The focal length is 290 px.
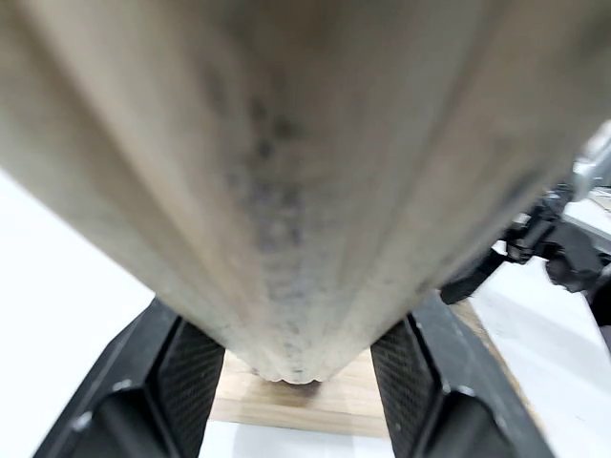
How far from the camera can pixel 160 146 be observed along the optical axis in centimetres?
3.3

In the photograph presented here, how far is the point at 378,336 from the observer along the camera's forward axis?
0.241 ft

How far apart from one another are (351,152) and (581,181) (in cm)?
31.0

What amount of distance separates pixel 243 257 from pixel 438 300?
4.7cm

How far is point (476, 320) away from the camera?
0.989 feet

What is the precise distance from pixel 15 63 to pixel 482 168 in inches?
2.01

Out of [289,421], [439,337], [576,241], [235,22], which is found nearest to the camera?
[235,22]

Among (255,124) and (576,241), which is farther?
(576,241)

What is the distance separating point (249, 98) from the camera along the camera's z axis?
29 millimetres

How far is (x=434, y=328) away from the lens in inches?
2.38

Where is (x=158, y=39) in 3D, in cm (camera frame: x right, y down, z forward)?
(-1.3, -1.8, 2.6)

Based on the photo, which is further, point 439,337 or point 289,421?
point 289,421

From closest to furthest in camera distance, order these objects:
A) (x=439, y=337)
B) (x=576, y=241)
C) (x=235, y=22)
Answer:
(x=235, y=22), (x=439, y=337), (x=576, y=241)

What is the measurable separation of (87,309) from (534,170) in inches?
9.58

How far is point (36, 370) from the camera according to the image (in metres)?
0.161

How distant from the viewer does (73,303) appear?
19.6cm

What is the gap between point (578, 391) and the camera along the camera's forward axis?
262 mm

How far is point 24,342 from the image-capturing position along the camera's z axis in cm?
17.0

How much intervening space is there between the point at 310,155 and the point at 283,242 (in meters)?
0.014

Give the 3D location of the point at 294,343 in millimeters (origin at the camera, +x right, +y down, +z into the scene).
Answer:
(-2, 24, 70)

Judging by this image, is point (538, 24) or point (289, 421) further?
point (289, 421)

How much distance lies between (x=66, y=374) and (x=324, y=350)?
0.567ft

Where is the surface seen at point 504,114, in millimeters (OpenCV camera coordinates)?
(21, -14, 31)
